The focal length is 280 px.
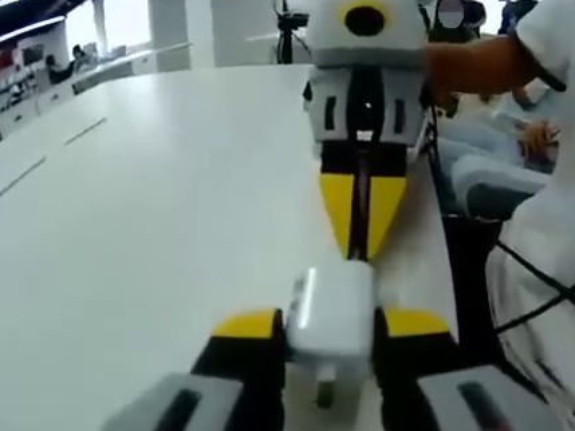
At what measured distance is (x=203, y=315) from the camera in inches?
5.76

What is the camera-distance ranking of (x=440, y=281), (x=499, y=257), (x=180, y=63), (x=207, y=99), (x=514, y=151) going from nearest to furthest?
1. (x=440, y=281)
2. (x=499, y=257)
3. (x=207, y=99)
4. (x=514, y=151)
5. (x=180, y=63)

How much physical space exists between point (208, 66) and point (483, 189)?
483.4cm

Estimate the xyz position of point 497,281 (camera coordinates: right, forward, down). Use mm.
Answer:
(237, 253, 87)

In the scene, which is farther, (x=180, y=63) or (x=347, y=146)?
(x=180, y=63)

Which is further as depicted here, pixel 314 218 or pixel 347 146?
pixel 314 218

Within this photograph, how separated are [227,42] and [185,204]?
17.536ft

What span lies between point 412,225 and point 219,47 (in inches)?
217.44

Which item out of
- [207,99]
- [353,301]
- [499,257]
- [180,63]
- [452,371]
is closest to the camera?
[452,371]

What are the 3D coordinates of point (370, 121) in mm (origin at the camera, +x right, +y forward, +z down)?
(55, 174, -62)

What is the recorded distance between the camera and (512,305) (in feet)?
0.70

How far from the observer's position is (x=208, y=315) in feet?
0.48

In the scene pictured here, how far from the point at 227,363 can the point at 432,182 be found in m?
0.22

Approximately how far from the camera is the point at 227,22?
4.17m

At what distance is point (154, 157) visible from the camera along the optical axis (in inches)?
12.09

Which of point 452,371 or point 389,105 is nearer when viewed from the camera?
point 452,371

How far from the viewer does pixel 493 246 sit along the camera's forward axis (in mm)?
316

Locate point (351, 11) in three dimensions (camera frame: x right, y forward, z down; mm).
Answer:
(33, 125, -114)

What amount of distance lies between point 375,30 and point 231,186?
0.17 metres

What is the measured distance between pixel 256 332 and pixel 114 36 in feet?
21.78

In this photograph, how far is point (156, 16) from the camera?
342.8cm

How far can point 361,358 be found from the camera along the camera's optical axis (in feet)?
0.29

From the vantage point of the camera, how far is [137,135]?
37.2cm
